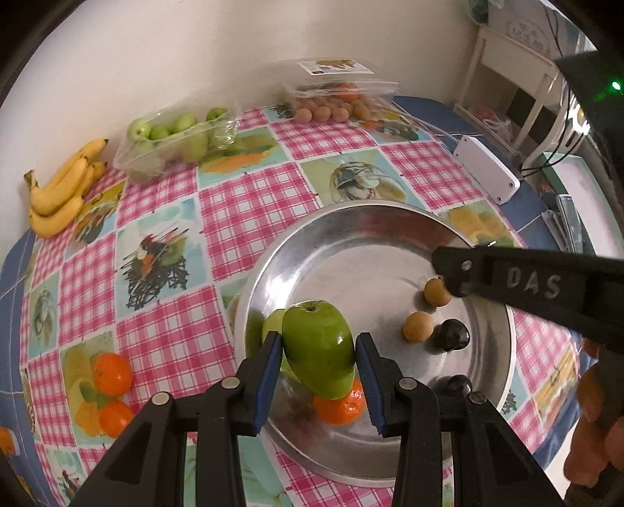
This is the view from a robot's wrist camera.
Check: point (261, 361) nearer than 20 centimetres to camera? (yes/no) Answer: Yes.
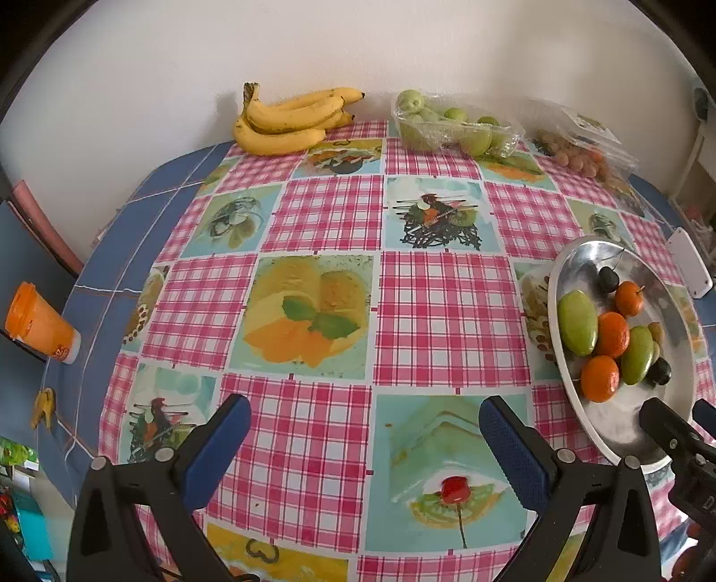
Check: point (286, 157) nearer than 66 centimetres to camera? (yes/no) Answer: Yes.
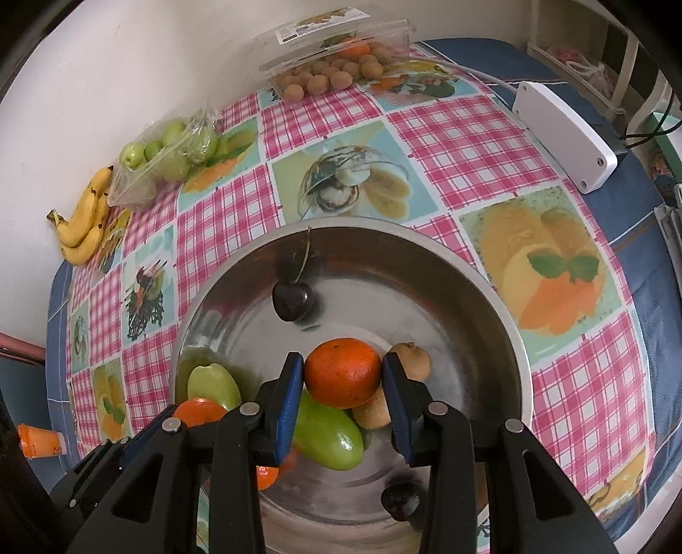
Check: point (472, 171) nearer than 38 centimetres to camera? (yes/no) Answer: Yes.
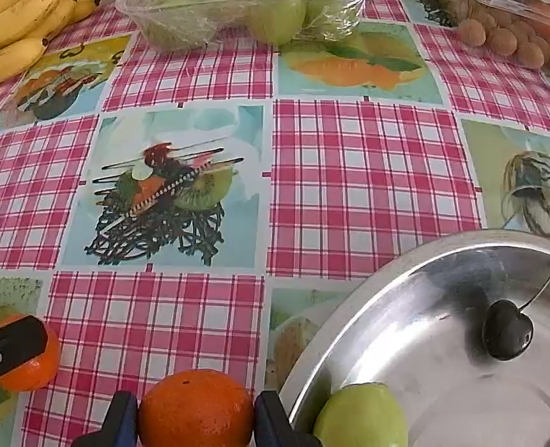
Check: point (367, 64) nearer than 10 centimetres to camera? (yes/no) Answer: No.
